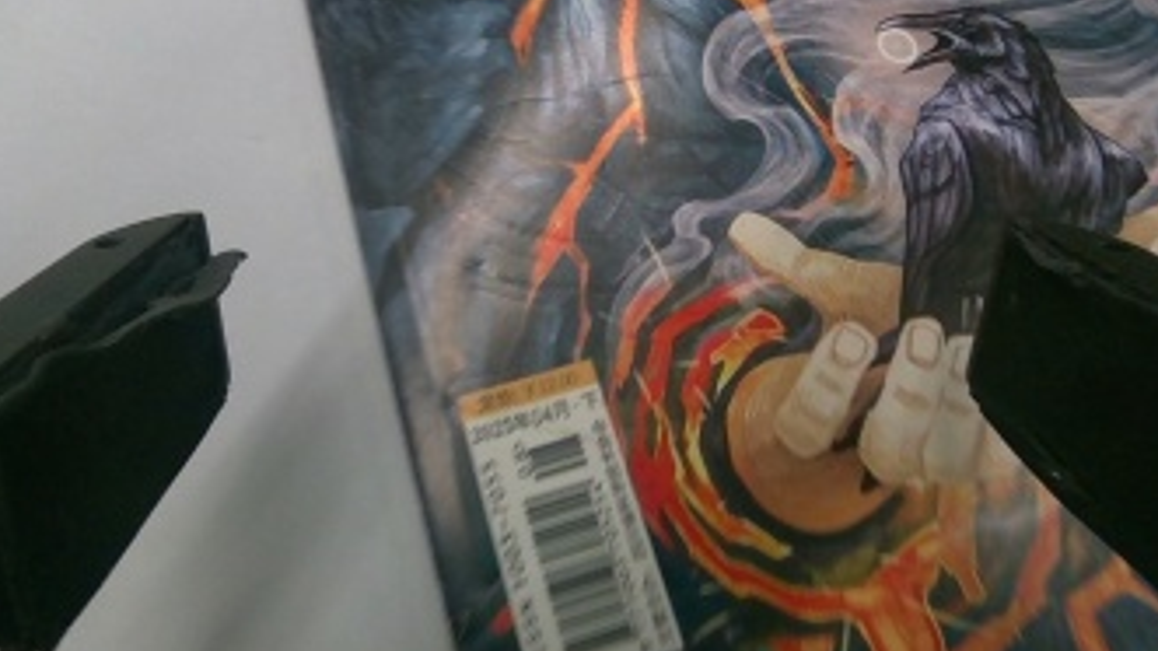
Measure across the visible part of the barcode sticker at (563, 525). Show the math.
Physical size ≈ 2.0 cm
Edges: (494, 546), (638, 504)
Size in pixels = √((638 - 494)² + (546 - 504)²) = 150 px
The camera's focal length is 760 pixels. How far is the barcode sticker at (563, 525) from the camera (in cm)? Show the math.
Distance = focal length · physical size / size in pixels = 760 · 2.0 / 150 = 10.1 cm
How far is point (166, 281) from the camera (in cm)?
7.8
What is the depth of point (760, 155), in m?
0.122
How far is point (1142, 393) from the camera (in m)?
0.065
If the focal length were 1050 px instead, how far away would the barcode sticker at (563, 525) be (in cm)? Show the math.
Distance = focal length · physical size / size in pixels = 1050 · 2.0 / 150 = 14.0 cm
